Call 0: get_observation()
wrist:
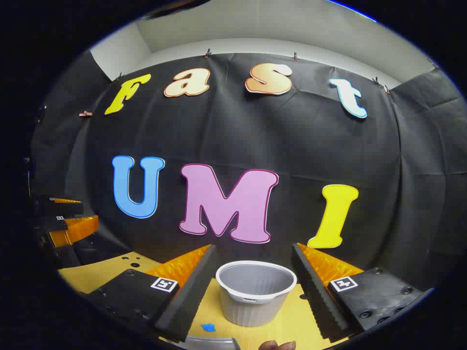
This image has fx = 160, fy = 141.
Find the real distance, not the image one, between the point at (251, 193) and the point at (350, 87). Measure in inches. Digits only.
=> 29.2
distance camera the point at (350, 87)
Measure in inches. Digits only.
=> 18.7
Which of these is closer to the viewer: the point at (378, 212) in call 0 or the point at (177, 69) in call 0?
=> point at (378, 212) in call 0
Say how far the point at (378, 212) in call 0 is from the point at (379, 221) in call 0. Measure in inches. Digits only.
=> 2.4
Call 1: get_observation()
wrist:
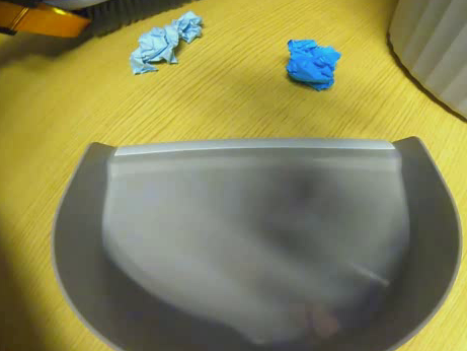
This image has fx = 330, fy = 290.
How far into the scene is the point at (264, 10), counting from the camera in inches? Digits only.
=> 11.9
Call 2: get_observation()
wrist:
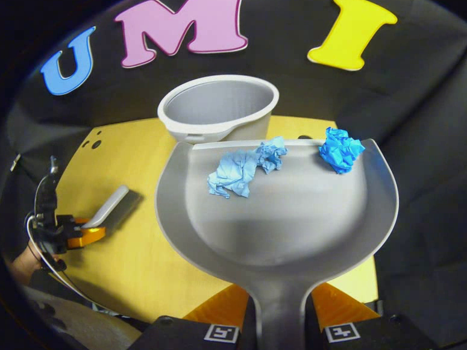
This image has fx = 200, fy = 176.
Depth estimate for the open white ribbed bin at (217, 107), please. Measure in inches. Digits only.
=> 18.1
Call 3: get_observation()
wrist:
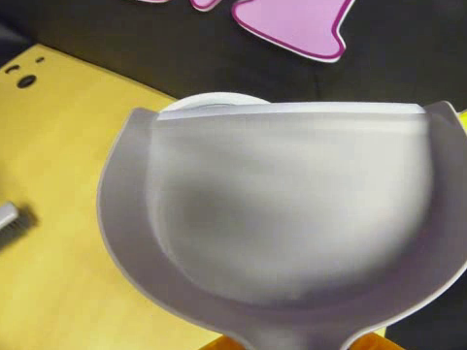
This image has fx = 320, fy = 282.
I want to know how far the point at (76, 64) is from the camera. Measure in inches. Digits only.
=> 25.2
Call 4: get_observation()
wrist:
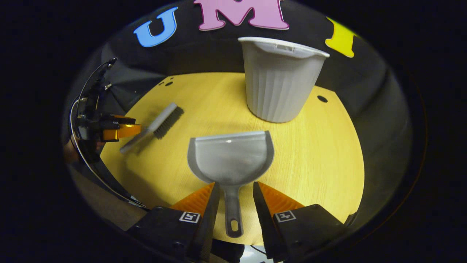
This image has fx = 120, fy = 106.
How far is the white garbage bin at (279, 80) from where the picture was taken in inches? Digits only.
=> 7.3
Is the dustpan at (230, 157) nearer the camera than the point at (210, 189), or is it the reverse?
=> point at (210, 189)
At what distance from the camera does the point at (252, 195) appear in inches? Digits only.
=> 7.8
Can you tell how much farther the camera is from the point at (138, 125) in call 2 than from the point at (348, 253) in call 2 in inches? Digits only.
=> 21.6
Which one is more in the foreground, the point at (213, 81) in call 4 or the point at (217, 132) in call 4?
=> point at (217, 132) in call 4
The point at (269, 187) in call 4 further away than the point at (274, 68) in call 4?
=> Nope.
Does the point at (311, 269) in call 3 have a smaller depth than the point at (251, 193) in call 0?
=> Yep.
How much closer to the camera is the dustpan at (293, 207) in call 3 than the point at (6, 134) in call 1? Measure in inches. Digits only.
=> 4.1
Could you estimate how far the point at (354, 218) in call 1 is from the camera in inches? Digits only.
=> 6.5
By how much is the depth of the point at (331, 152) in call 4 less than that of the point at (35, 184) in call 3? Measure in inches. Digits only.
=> 10.3
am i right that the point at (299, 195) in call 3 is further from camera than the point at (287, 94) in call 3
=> Nope.
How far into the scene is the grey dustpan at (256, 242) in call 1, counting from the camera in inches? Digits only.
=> 6.5
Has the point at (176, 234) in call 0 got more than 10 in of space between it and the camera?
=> Yep.
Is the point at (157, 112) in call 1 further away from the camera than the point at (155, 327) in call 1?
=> Yep.
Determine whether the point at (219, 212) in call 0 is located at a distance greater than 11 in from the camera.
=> Yep.
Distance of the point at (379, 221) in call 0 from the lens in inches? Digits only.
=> 17.4
